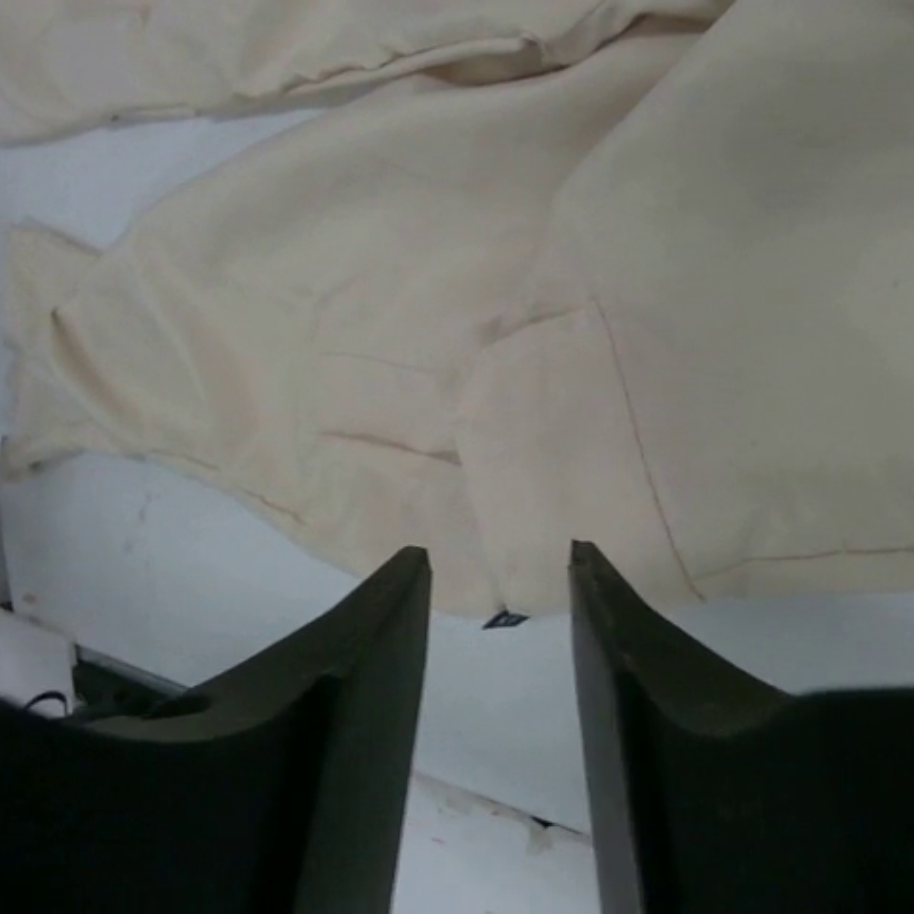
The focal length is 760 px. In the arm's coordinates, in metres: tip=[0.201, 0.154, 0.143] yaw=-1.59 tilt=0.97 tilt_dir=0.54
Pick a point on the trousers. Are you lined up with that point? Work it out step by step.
Trousers: pixel (770, 286)
Going straight down, the gripper lands at: (718, 496)
Error right in the image ≈ 0.018 m
Error up in the image ≈ 0.060 m
Image right, in the arm's axes = (cos(yaw), sin(yaw)) = (cos(-1.59), sin(-1.59)) = (-0.019, -1.000)
Image up, in the arm's axes = (-sin(yaw), cos(yaw)) = (1.000, -0.019)
Move = error right * image right + error up * image up = 0.018 * (-0.019, -1.000) + 0.060 * (1.000, -0.019) = (0.060, -0.019) m
Goal = tip + move = (0.201, 0.154) + (0.060, -0.019) = (0.261, 0.135) m
Distance to move = sqrt(0.060^2 + (-0.019)^2) = 0.063 m
Lined up (within 0.02 m)? 0.063 >= 0.02, so no
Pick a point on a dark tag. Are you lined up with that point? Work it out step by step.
Dark tag: pixel (507, 617)
Going straight down, the gripper lands at: (718, 496)
Error right in the image ≈ -0.082 m
Error up in the image ≈ -0.053 m
Image right, in the arm's axes = (cos(yaw), sin(yaw)) = (cos(-1.59), sin(-1.59)) = (-0.019, -1.000)
Image up, in the arm's axes = (-sin(yaw), cos(yaw)) = (1.000, -0.019)
Move = error right * image right + error up * image up = -0.082 * (-0.019, -1.000) + (-0.053) * (1.000, -0.019) = (-0.051, 0.083) m
Goal = tip + move = (0.201, 0.154) + (-0.051, 0.083) = (0.150, 0.237) m
Distance to move = sqrt((-0.051)^2 + 0.083^2) = 0.097 m
Lined up (within 0.02 m)? 0.097 >= 0.02, so no
